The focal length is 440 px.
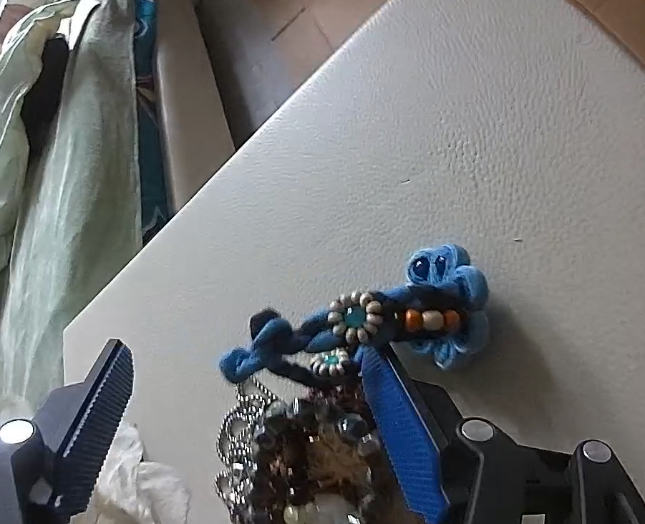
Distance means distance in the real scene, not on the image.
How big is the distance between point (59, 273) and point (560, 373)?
0.47m

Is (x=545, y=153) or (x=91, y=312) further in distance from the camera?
(x=91, y=312)

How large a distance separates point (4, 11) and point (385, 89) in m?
1.81

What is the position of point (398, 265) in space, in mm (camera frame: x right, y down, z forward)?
(28, 1, 160)

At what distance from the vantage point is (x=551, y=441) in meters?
0.11

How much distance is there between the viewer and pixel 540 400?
116 mm

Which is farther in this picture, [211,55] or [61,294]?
[211,55]

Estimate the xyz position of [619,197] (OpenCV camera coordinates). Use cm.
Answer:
(9.0, -1.7, 10.9)

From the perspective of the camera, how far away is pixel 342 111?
0.19 metres

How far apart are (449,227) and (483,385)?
0.178 ft

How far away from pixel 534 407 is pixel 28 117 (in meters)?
0.80

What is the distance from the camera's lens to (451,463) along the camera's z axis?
0.08m

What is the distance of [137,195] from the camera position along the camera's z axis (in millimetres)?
552

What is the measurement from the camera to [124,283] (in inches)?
11.75

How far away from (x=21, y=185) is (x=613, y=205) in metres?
0.78

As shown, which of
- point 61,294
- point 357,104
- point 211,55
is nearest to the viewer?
point 357,104

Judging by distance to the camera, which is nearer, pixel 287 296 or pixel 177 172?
pixel 287 296

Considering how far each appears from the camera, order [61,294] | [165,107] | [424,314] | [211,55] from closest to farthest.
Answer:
1. [424,314]
2. [61,294]
3. [165,107]
4. [211,55]

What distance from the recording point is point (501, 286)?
133 mm

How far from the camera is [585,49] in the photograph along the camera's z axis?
4.66 inches

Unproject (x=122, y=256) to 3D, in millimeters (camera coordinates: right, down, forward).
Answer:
(-234, -5, 479)

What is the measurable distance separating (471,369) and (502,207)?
52 millimetres

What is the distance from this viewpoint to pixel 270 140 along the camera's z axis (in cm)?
22.1
